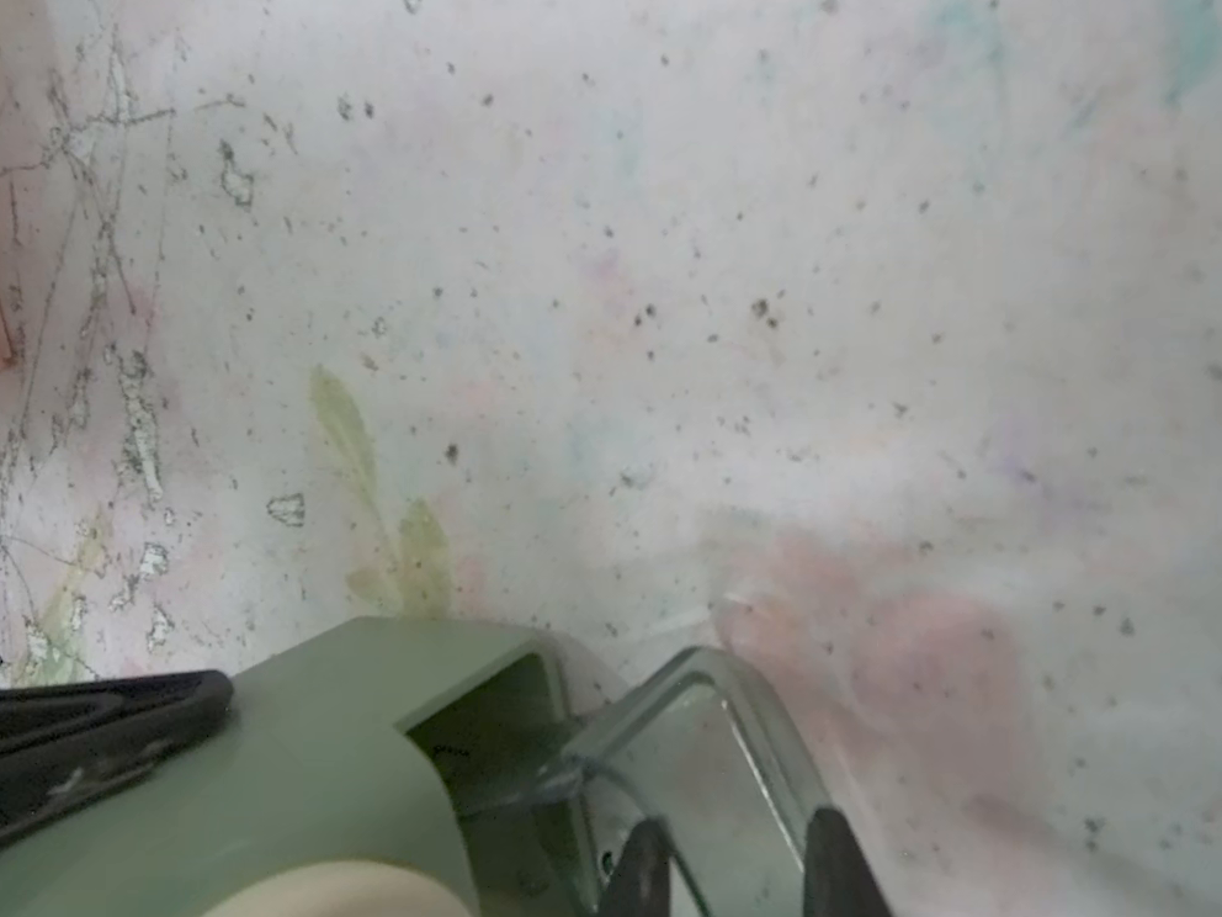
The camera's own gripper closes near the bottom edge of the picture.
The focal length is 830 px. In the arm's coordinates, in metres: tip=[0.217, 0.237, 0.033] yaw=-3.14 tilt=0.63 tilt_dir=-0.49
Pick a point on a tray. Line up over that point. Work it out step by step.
Tray: at (704, 733)
Going straight down, the gripper lands at: (816, 763)
Error right in the image ≈ -0.018 m
Error up in the image ≈ -0.001 m
Image right, in the arm's axes = (cos(yaw), sin(yaw)) = (cos(-3.14), sin(-3.14)) = (-1.000, -0.002)
Image up, in the arm's axes = (-sin(yaw), cos(yaw)) = (0.002, -1.000)
Move = error right · image right + error up · image up = -0.018 · (-1.000, -0.002) + (-0.001) · (0.002, -1.000) = (0.018, 0.001) m
New position = tip + move = (0.217, 0.237) + (0.018, 0.001) = (0.235, 0.238) m
Distance to move = √(0.018² + 0.001²) = 0.018 m
Lined up before the move (within 0.02 m)? 0.018 < 0.02, so yes
